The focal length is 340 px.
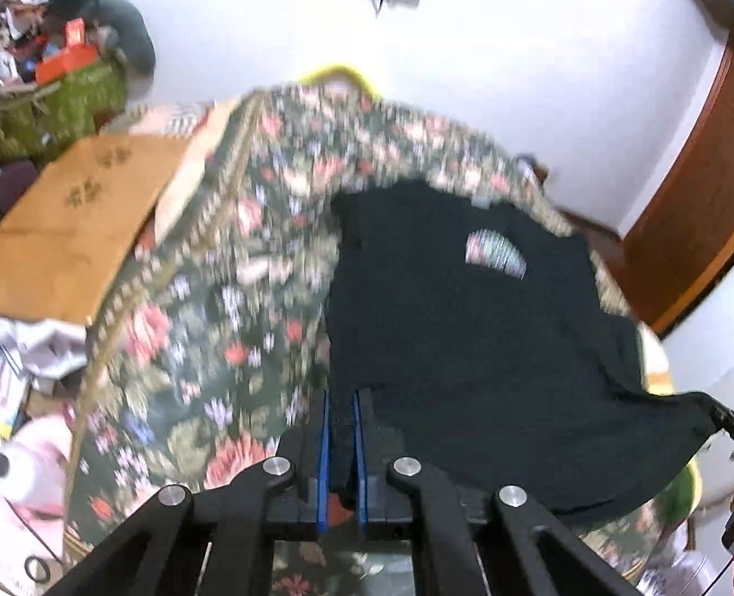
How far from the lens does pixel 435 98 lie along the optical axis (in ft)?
4.488

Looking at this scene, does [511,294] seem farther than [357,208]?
No

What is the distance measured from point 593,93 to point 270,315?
198.6cm

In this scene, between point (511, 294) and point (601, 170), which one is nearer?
point (511, 294)

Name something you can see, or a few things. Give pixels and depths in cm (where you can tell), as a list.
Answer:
- wooden door [718,169]
- black T-shirt [464,346]
- floral bedspread [209,346]: 28.8 cm
- cardboard sheet [71,235]: 37.3 cm
- green box [60,108]

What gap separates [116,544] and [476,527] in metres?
0.080

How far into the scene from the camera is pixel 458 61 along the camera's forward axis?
3.999 ft

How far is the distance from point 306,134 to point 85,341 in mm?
530

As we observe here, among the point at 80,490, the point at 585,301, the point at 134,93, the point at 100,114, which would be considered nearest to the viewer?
the point at 80,490

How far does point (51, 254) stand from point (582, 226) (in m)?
2.564

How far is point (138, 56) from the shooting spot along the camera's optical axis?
910 millimetres

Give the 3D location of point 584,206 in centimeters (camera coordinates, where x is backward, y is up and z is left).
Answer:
(-189.2, 62.9, -146.6)

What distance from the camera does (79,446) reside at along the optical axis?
19.0cm

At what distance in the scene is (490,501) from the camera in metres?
0.068

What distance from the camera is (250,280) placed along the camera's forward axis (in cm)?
34.7

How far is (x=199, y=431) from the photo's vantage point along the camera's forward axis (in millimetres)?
240

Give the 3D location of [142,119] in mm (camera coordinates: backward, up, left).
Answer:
(-693, 506, 603)

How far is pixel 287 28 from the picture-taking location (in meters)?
1.049
